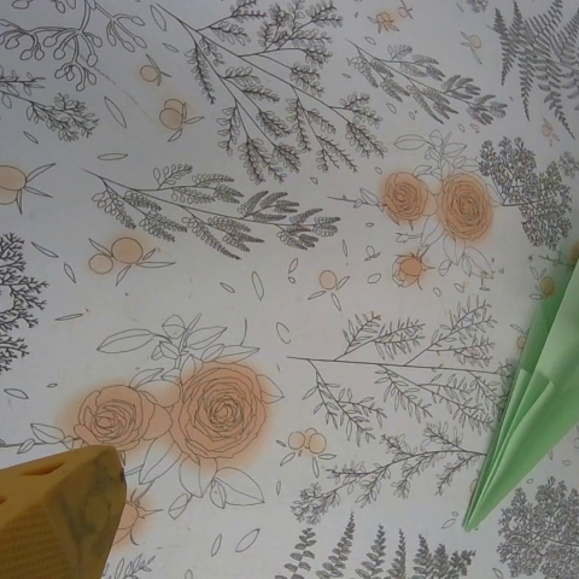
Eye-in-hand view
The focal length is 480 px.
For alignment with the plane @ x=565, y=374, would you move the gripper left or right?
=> right
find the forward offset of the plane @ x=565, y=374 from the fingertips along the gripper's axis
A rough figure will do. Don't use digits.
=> seven inches
